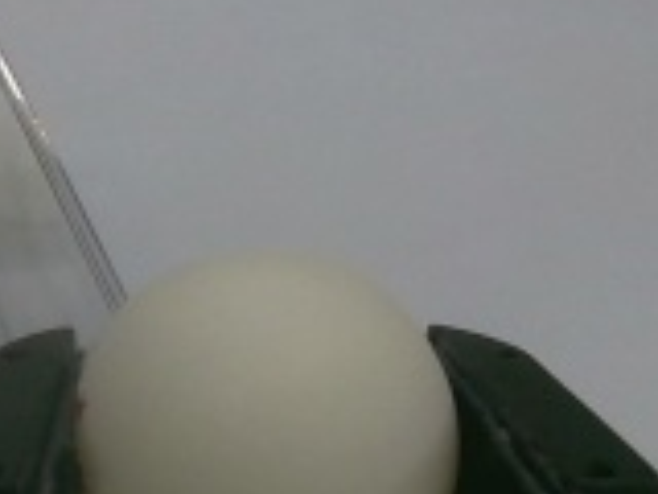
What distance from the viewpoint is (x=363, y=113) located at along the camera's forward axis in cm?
33.2

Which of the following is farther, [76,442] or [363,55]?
[363,55]

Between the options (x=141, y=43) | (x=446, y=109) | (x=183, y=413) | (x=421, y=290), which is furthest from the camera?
(x=446, y=109)

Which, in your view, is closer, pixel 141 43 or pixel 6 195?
pixel 6 195

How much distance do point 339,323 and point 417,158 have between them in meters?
0.25

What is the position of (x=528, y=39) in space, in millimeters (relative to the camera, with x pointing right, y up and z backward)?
(78, 83, -394)

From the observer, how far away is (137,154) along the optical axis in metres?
0.29

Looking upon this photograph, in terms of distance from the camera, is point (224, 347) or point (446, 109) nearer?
point (224, 347)

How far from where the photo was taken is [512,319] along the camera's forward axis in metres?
0.28

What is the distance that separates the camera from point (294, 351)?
0.07 metres

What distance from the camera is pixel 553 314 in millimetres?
292

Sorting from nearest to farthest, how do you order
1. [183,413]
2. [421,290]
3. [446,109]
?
1. [183,413]
2. [421,290]
3. [446,109]

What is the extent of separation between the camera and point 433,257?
293mm

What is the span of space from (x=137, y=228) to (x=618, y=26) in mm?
250

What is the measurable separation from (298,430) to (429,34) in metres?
0.32

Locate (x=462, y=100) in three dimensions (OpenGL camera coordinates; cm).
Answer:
(4.7, 5.3, -35.3)

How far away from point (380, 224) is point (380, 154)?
0.112 ft

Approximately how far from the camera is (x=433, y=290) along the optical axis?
28.3cm

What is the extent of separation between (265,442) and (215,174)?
22.5 cm

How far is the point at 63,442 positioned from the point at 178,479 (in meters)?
0.01

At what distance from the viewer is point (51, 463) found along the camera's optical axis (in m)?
0.07

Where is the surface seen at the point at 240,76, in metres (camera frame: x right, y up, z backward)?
(-0.033, 0.060, -0.327)

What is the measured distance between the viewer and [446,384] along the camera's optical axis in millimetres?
81
